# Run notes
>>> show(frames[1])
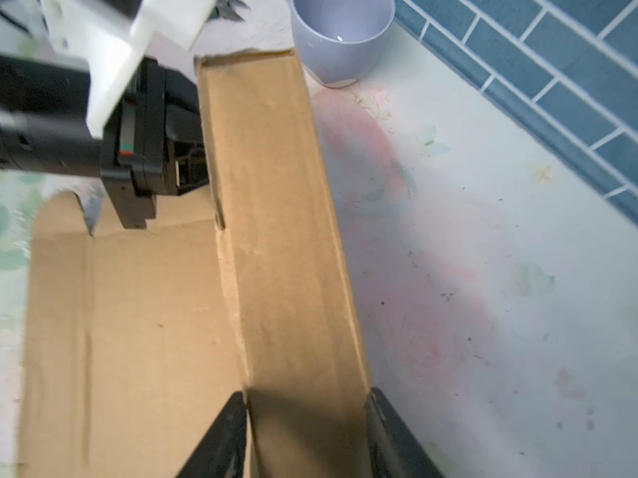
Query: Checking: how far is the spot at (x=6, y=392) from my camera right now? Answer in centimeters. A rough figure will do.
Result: 22
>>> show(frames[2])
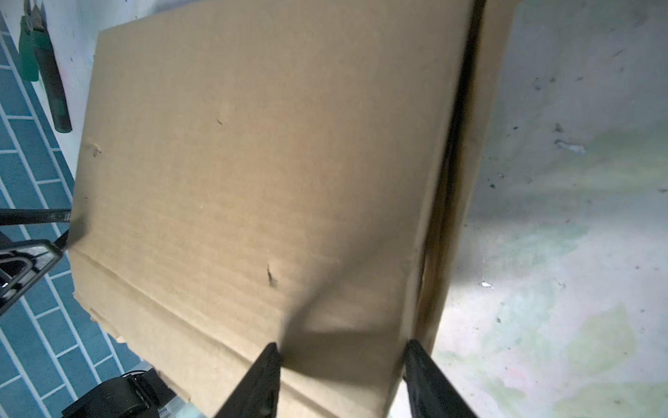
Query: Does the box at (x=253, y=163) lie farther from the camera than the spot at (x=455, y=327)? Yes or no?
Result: no
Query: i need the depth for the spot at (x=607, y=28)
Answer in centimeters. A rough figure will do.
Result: 9
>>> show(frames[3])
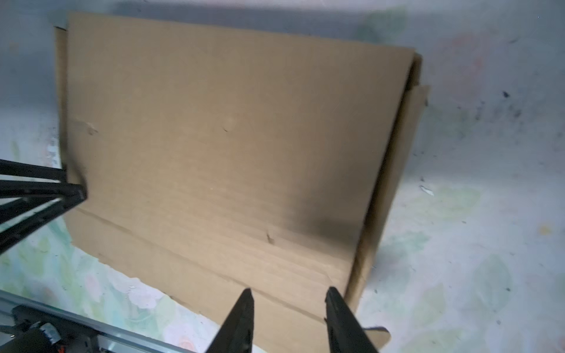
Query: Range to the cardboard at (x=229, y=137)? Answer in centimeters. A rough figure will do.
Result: 14
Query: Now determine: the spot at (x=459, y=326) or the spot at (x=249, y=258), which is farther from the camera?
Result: spot at (x=459, y=326)
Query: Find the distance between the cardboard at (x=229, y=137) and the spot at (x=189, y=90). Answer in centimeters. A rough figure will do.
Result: 4
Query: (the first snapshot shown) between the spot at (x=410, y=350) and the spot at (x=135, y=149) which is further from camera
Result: spot at (x=410, y=350)
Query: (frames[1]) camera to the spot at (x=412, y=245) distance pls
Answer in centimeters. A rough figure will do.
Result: 31
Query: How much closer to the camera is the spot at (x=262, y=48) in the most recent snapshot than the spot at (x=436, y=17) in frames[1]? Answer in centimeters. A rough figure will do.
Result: 30
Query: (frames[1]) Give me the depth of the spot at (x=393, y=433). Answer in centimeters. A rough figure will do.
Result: 7
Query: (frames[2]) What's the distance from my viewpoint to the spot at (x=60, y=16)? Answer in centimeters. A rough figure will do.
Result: 32
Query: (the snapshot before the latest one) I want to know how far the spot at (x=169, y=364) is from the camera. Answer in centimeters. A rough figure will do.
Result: 13
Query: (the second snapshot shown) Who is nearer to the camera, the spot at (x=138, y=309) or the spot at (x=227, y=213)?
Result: spot at (x=227, y=213)
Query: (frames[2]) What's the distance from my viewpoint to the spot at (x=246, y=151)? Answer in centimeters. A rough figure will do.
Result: 10
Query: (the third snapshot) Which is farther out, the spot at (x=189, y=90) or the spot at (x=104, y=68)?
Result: spot at (x=104, y=68)
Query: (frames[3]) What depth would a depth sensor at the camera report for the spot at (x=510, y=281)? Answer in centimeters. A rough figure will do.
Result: 16
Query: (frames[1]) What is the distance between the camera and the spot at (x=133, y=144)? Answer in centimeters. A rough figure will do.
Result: 13
